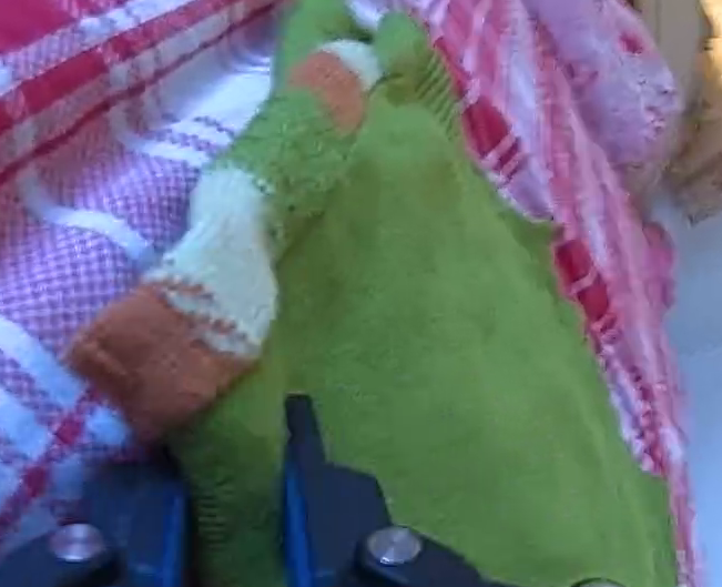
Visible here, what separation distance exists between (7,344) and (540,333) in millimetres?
211

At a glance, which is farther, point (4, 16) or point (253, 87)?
point (253, 87)

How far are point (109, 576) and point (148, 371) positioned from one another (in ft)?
0.11

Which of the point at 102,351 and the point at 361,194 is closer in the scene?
the point at 102,351

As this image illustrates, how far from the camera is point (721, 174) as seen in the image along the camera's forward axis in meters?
1.74

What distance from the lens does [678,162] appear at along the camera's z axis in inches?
69.65

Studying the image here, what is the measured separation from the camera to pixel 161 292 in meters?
0.10

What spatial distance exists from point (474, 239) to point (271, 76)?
3.46 inches

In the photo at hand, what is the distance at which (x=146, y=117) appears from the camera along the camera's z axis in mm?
156

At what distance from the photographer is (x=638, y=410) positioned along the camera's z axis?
1.626 feet

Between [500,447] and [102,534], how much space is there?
0.13 metres

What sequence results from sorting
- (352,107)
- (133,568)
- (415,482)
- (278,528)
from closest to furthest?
(133,568) → (278,528) → (415,482) → (352,107)

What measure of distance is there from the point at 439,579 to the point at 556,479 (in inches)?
5.81

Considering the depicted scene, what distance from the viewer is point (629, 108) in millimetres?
1257

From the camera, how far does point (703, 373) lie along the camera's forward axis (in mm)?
2046

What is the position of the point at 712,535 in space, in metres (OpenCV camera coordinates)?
(0.960, 0.643, 1.563)

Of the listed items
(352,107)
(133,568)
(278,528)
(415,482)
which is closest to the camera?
(133,568)

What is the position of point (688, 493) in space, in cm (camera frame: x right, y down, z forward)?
(37.0, 22.1, 67.1)

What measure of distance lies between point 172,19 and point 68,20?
0.142 feet

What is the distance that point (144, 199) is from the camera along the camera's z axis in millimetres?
137

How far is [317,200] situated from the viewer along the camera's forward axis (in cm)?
14.7

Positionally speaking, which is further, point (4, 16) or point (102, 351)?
point (4, 16)

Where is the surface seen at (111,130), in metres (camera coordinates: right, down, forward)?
(-0.055, -0.036, 0.142)
